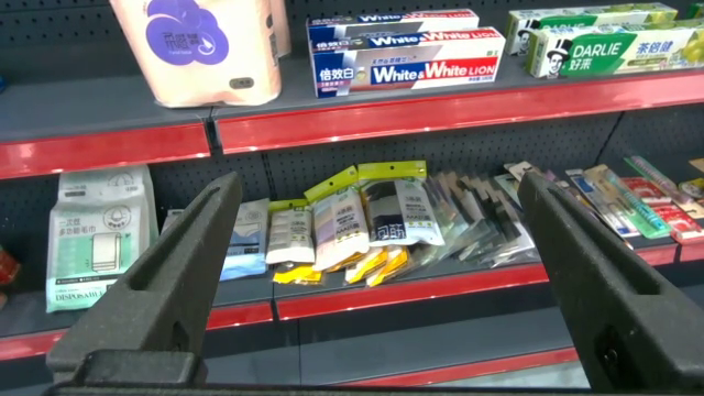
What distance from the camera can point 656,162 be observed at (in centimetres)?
95.3

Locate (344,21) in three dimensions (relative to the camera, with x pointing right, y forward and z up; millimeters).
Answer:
(-5, 474, 230)

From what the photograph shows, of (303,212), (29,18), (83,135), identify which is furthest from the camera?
(303,212)

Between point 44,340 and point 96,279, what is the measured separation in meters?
0.135

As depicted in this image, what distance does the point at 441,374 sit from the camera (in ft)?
3.010

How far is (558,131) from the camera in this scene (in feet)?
2.836

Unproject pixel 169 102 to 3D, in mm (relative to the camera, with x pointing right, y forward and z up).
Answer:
(-210, 425, 111)

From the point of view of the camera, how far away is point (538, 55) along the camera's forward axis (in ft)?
1.428

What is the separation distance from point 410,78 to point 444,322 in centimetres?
78.3

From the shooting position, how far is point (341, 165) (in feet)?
2.727

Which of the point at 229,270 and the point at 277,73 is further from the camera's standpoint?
the point at 229,270

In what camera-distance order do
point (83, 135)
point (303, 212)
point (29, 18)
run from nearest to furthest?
point (83, 135) → point (29, 18) → point (303, 212)

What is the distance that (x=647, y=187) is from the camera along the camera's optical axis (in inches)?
33.82

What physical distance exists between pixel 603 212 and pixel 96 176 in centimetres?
108.4

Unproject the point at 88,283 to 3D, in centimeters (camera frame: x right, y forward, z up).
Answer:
(-50.1, 69.5, -16.6)

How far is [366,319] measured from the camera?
1.025 m

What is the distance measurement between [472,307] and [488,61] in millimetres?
785

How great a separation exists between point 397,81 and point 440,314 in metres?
0.776

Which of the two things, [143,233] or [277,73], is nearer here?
[277,73]

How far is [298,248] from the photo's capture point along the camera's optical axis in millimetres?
732

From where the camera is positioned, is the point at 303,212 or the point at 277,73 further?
the point at 303,212

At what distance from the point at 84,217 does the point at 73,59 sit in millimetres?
317

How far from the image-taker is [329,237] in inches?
28.82
